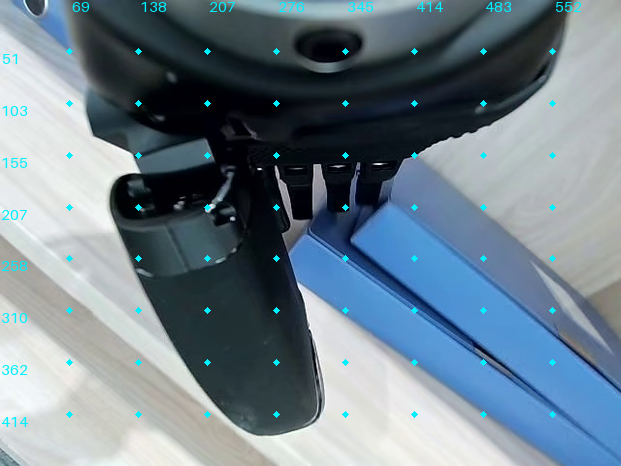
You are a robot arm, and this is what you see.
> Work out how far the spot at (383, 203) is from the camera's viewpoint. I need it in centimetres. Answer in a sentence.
The spot at (383, 203) appears at a camera distance of 13.8 centimetres.
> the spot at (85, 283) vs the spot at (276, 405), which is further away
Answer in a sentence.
Between the spot at (85, 283) and the spot at (276, 405), the object deeper in the scene is the spot at (85, 283).
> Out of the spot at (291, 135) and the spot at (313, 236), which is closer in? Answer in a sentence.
In this photo, of the spot at (291, 135) and the spot at (313, 236), the one closer to the camera is the spot at (291, 135).
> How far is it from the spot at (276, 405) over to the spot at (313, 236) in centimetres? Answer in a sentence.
The real-world distance between the spot at (276, 405) and the spot at (313, 236) is approximately 8.7 centimetres.
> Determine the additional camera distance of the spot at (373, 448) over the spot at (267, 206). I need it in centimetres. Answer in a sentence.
In this image, the spot at (373, 448) is behind the spot at (267, 206) by roughly 8.0 centimetres.
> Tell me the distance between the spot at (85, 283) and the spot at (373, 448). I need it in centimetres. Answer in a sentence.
The distance from the spot at (85, 283) to the spot at (373, 448) is 16.0 centimetres.
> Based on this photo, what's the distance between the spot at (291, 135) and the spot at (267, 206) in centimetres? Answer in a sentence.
The distance of the spot at (291, 135) from the spot at (267, 206) is about 1.7 centimetres.
